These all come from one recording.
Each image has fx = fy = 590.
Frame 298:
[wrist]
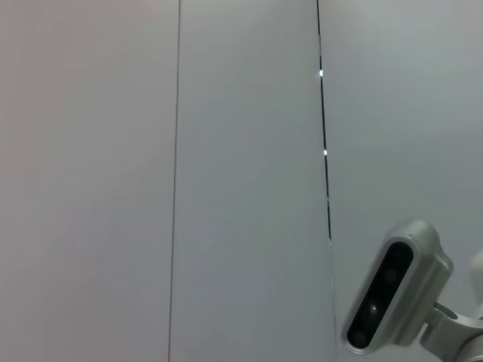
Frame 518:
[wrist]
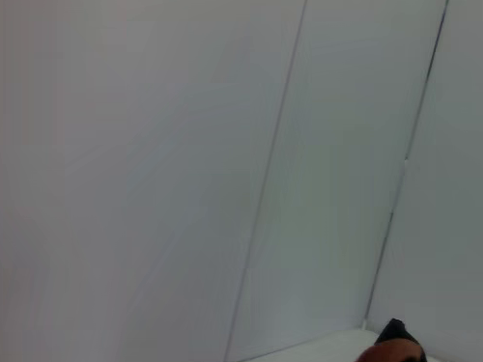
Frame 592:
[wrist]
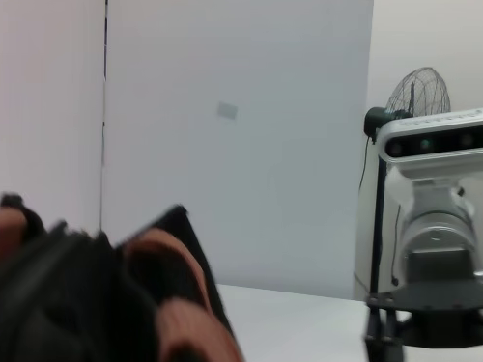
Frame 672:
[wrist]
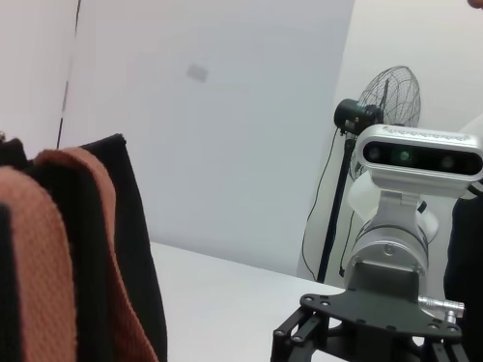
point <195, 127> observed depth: 88.5 cm
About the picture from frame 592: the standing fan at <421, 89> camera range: 257.1 cm
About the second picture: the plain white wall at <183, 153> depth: 58.7 cm
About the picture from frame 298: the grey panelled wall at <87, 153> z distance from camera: 56.9 cm
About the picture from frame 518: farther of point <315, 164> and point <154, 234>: point <315, 164>
